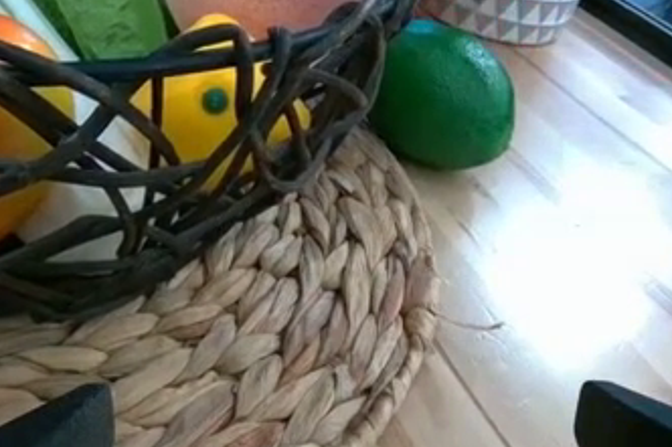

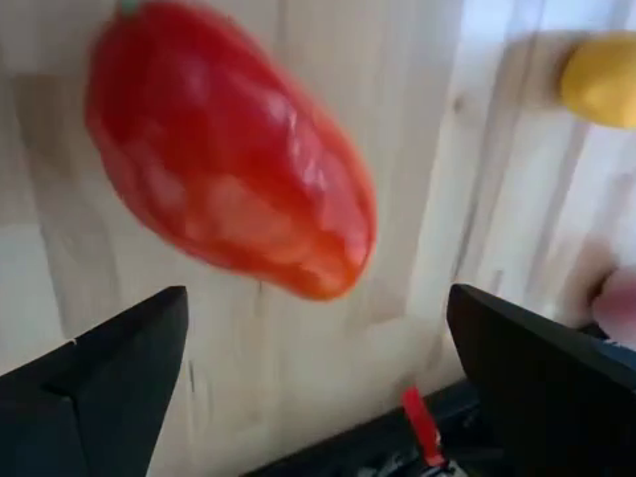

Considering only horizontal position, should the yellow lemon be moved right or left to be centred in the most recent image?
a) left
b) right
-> a
